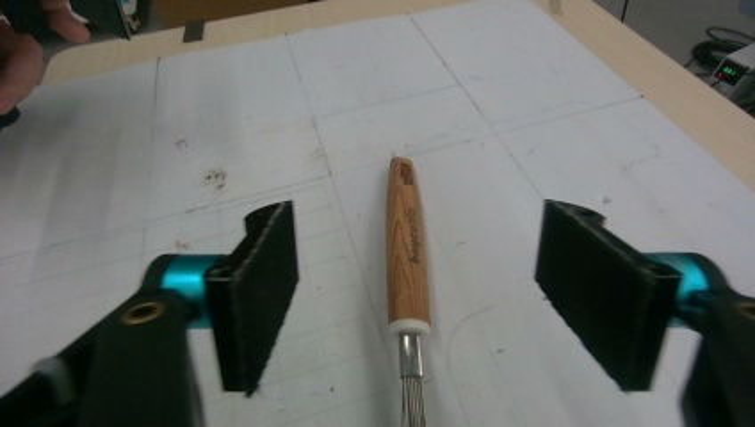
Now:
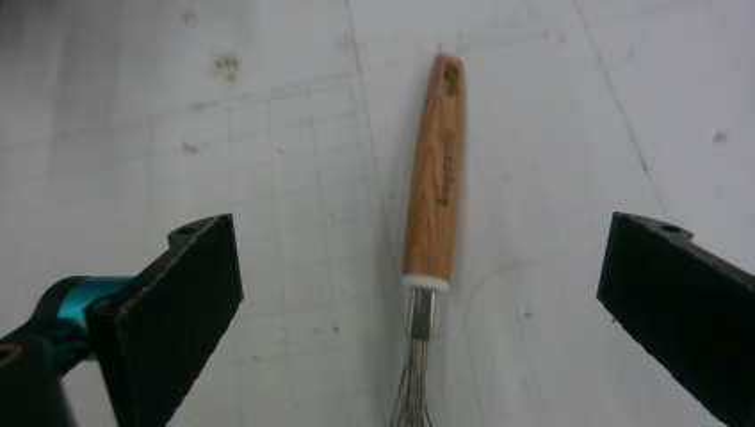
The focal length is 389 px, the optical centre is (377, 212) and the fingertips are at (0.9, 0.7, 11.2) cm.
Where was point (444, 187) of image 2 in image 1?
[414, 249]
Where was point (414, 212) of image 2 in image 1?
[392, 271]
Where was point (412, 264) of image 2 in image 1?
[397, 311]
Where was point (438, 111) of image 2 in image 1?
[400, 195]
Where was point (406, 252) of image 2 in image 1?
[390, 303]
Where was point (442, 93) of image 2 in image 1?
[400, 183]
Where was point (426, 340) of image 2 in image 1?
[419, 379]
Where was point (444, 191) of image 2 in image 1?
[414, 252]
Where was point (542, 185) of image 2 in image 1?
[489, 246]
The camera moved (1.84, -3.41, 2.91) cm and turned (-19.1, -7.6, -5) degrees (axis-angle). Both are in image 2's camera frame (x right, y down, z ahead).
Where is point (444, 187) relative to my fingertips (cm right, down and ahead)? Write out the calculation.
Match in image 1: (414, 249)
Lens distortion: small
Corrected for the turn = (414, 249) rotated by (19.1, 7.6, 5) degrees = (471, 122)
Parallax in y = 122 − 187 = -65 px
Pixels from centre = 122 − 212 = -90 px
Depth = (focal length × move down − pixels from centre × move ahead) / parallax = (389 × (-3.41) − (-90) × 2.91) / (-65) = (-1326.49 − (-261.9)) / (-65) = -1064.59 / (-65) = 16.4 cm
Right of the camera = (x − centre x) × depth / focal length = (444 − 377) × 16.4 / 389 = 2.8 cm
Down from the camera = (y − centre y) × depth / focal length = (187 − 212) × 16.4 / 389 = -1.1 cm
From the fingertips = (right, down, depth) − fingertips = (2.8, -1.1, 16.4) − (0.9, 0.7, 11.2) = (1.9, -1.8, 5.2) cm
Is that point where the fingertips would close? no
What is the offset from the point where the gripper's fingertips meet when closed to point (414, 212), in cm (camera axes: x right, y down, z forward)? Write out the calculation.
Match in image 1: (392, 271)
Lens distortion: small
Corrected for the turn = (392, 271) rotated by (19.1, 7.6, 5) degrees = (445, 143)
Parallax in y = 143 − 212 = -69 px
Pixels from centre = 143 − 212 = -69 px
Depth = (focal length × move down − pixels from centre × move ahead) / parallax = (389 × (-3.41) − (-69) × 2.91) / (-69) = (-1326.49 − (-200.79)) / (-69) = -1125.7 / (-69) = 16.3 cm
Right of the camera = (x − centre x) × depth / focal length = (414 − 377) × 16.3 / 389 = 1.6 cm
Down from the camera = (y − centre y) × depth / focal length = (212 − 212) × 16.3 / 389 = 0.0 cm
From the fingertips = (right, down, depth) − fingertips = (1.6, 0.0, 16.3) − (0.9, 0.7, 11.2) = (0.7, -0.7, 5.1) cm
Is that point where the fingertips would close? no
